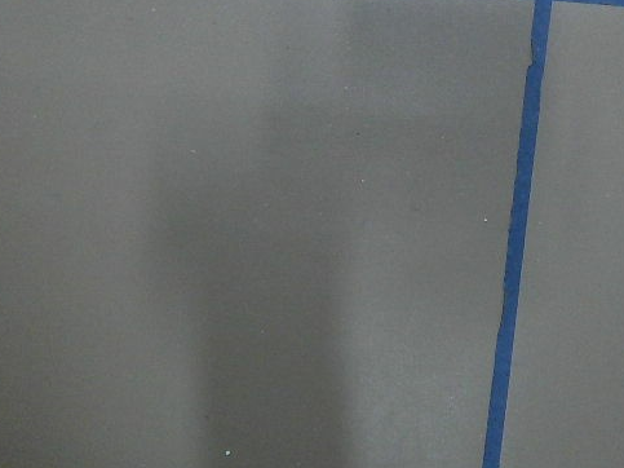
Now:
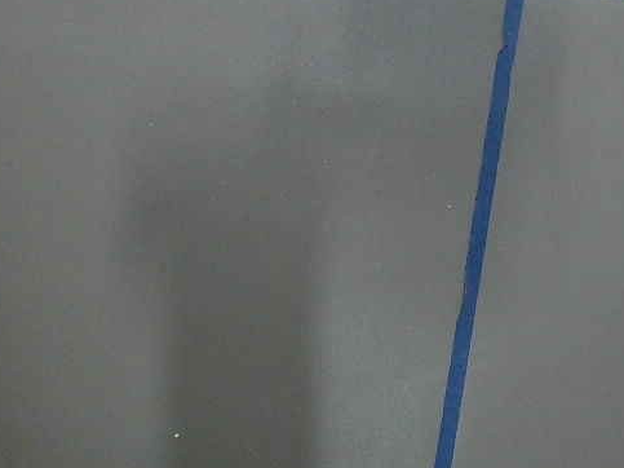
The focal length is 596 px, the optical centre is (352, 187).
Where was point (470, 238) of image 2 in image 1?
[507, 250]
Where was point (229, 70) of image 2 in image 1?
[266, 96]
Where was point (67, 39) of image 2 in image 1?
[111, 72]
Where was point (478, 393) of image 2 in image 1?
[521, 403]
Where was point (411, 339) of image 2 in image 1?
[453, 351]
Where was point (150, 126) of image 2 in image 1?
[192, 152]
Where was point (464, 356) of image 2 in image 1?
[506, 366]
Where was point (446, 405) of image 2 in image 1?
[490, 415]
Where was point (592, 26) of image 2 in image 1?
[618, 39]
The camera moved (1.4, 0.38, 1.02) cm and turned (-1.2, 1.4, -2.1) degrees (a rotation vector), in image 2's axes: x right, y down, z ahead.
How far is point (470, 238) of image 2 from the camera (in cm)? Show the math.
Same point in image 1: (507, 250)
Lens distortion: small
With the camera's turn undone = (507, 250) rotated by (1.2, -1.4, 2.1) degrees = (489, 242)
Disparity in x = 489 - 470 = 19 px
Pixels from centre = 489 - 352 = 137 px
Depth = (focal length * move right - pixels from centre * move ahead) / disparity = (596 * 1.4 - 137 * 1.02) / 19 = (834.4 - 139.74) / 19 = 694.66 / 19 = 36.6 cm
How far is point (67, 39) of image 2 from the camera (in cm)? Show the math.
Same point in image 1: (111, 72)
Lens distortion: small
With the camera's turn undone = (111, 72) rotated by (1.2, -1.4, 2.1) degrees = (97, 49)
Disparity in x = 97 - 67 = 30 px
Pixels from centre = 97 - 352 = -255 px
Depth = (focal length * move right - pixels from centre * move ahead) / disparity = (596 * 1.4 - (-255) * 1.02) / 30 = (834.4 - (-260.1)) / 30 = 1094.5 / 30 = 36.5 cm
